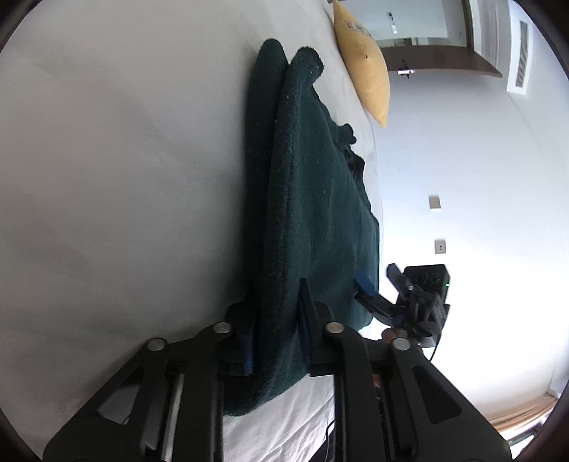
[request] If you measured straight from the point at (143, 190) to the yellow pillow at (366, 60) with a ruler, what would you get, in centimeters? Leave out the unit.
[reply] 68.4
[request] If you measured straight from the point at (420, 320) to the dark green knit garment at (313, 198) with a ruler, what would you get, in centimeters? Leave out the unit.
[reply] 21.4
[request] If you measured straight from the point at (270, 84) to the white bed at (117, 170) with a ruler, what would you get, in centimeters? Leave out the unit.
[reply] 11.8
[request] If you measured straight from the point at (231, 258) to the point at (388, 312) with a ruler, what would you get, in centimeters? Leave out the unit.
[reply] 25.5
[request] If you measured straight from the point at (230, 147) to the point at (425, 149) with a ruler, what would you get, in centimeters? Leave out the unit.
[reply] 206.7
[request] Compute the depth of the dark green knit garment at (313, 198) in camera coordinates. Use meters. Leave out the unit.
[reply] 0.173
